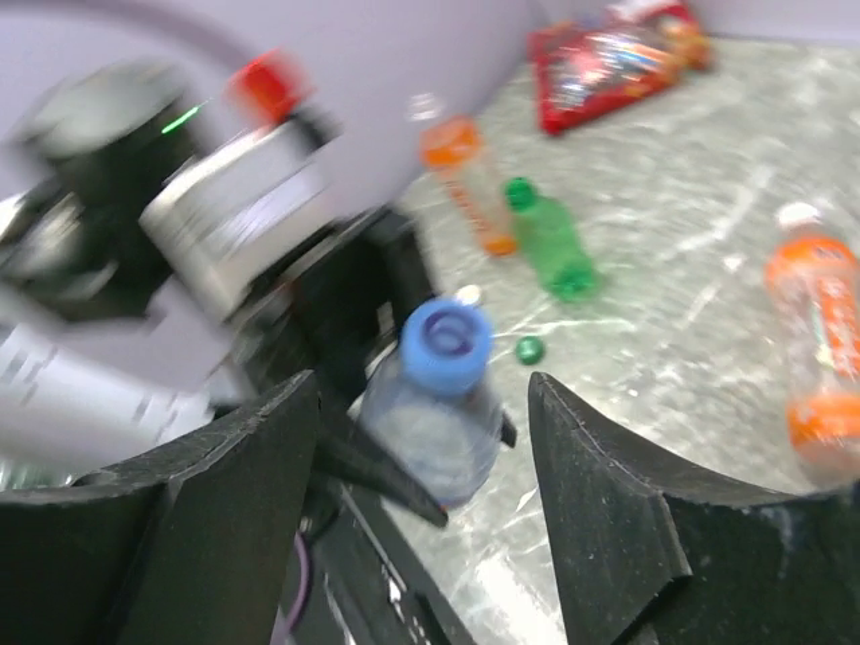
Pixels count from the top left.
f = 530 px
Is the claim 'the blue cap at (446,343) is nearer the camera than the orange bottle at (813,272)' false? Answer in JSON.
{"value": "no"}

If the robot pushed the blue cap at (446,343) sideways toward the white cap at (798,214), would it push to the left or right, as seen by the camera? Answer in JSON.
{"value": "right"}

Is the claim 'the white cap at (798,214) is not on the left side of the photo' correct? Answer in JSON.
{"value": "yes"}

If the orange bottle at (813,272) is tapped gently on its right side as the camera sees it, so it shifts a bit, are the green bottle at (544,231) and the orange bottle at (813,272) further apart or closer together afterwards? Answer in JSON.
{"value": "closer together"}

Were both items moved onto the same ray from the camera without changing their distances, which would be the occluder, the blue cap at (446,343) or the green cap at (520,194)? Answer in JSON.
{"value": "the blue cap"}

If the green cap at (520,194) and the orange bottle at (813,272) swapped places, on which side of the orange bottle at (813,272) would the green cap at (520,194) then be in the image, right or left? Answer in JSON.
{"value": "right"}

